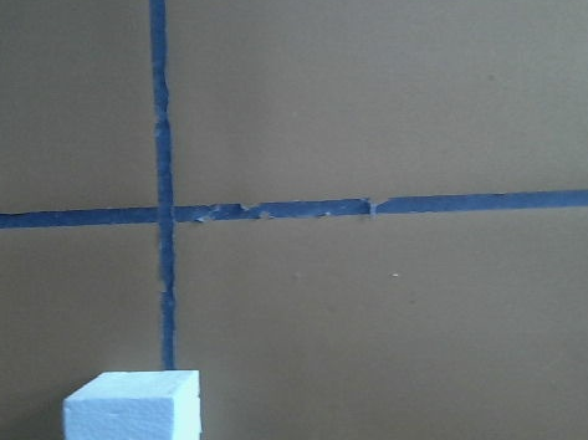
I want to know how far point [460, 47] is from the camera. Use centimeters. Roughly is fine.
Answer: I'd say 35 centimeters.
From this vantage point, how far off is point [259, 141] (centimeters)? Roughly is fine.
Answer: Close to 35 centimeters.
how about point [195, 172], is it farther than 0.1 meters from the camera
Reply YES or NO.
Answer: YES
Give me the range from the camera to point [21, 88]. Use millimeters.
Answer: That's 353 millimeters.
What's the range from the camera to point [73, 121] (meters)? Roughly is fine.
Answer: I'd estimate 0.35 meters.
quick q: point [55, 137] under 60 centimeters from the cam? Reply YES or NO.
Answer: YES
